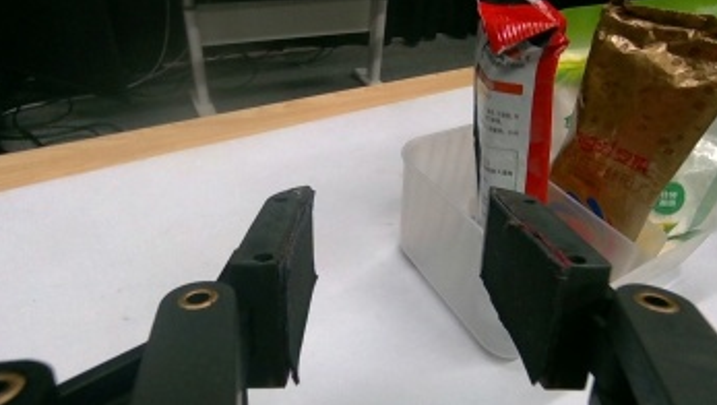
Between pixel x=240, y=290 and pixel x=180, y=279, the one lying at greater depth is pixel x=180, y=279.
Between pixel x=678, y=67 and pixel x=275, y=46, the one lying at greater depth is pixel x=275, y=46.
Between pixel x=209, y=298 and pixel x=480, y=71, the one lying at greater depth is pixel x=480, y=71.
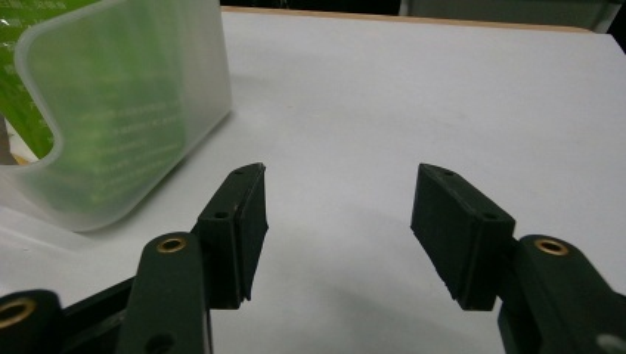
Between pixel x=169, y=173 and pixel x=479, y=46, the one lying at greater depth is pixel x=479, y=46.
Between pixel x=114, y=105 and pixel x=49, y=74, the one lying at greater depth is pixel x=114, y=105.
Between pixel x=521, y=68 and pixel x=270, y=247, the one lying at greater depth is pixel x=521, y=68.
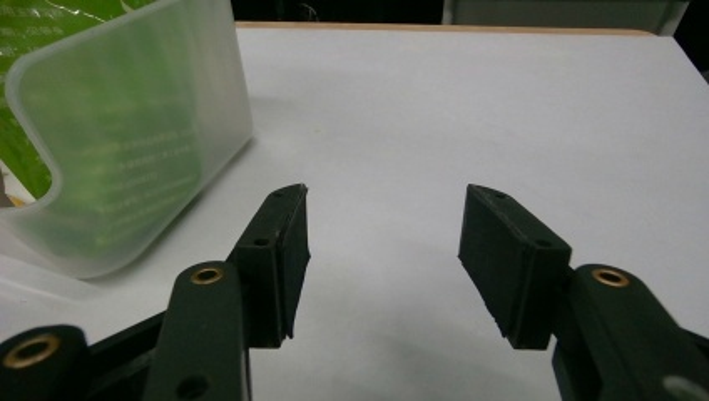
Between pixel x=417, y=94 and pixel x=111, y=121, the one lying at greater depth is pixel x=417, y=94.
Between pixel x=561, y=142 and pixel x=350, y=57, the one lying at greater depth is pixel x=350, y=57.
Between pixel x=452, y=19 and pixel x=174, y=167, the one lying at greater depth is pixel x=452, y=19.
